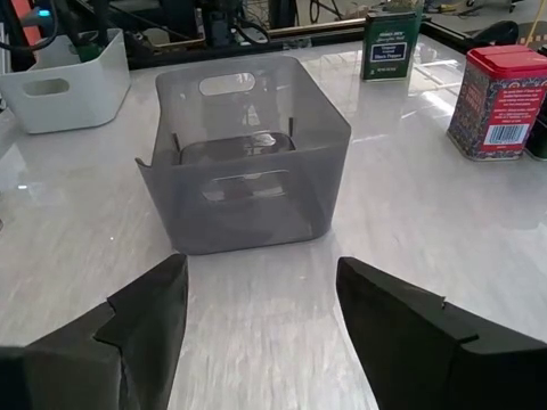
[request] Which half of a non-mirrored copy of this photo contains the red-lidded tin at (511, 73), left or right?
[1] right [2] left
[reply] [1]
[request] Someone directly in front of the camera, looking back at it, wants to face the red-lidded tin at (511, 73). Should they turn left or right?
[1] right [2] left
[reply] [2]
